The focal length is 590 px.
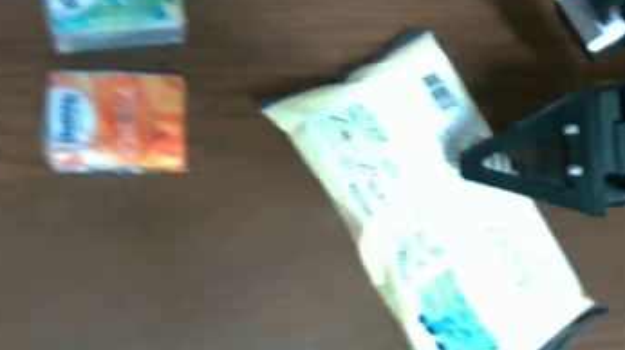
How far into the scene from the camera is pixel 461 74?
41.6 cm

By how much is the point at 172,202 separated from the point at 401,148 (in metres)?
0.139

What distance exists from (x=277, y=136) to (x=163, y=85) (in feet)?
0.252

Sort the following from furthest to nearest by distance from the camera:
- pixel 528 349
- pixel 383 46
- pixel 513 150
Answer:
pixel 383 46 → pixel 528 349 → pixel 513 150

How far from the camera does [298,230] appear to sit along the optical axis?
0.362m

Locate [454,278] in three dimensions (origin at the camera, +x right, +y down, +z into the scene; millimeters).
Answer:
(85, 62, 347)

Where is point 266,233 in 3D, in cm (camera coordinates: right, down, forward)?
(-2.8, 3.6, 35.7)

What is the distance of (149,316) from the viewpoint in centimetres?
33.0

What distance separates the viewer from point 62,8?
1.106 feet

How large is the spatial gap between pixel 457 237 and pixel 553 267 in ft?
0.243

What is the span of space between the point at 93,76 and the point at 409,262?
20.8 centimetres

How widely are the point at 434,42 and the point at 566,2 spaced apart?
84mm

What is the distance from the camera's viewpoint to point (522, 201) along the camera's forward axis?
1.231ft

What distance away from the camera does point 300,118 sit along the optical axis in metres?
0.341

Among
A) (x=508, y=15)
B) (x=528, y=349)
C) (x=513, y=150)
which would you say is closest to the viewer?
(x=513, y=150)

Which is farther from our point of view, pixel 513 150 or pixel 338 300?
pixel 338 300

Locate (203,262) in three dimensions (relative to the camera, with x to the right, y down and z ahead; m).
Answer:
(-0.064, 0.052, 0.344)

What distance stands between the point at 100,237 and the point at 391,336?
0.183 meters

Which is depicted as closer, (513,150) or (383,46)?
(513,150)

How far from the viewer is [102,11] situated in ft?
1.119

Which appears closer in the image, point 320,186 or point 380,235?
point 380,235

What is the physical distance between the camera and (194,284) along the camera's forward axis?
0.340 meters

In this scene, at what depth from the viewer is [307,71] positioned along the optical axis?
1.283ft
